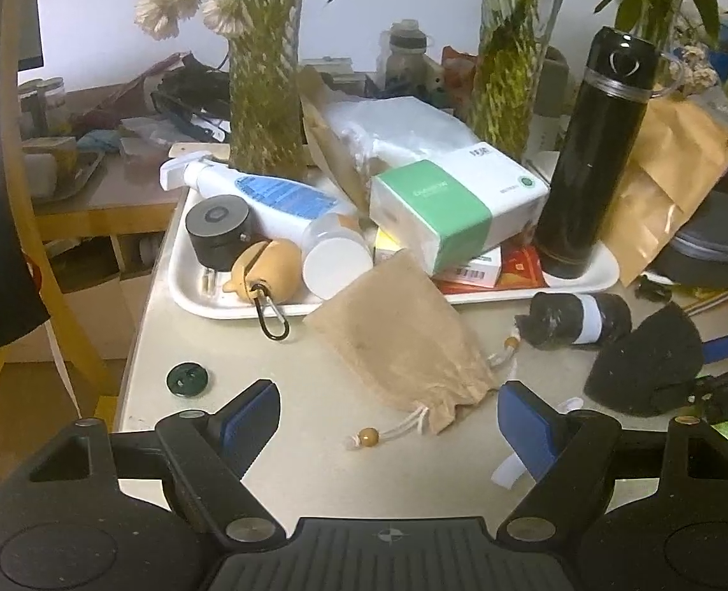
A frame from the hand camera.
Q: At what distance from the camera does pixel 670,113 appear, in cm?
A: 39 cm
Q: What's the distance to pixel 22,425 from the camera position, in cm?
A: 73 cm
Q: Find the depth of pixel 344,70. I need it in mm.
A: 825 mm
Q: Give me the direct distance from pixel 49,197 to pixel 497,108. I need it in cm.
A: 67 cm
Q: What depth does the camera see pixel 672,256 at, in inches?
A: 16 in
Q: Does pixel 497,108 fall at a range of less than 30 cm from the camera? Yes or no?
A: No
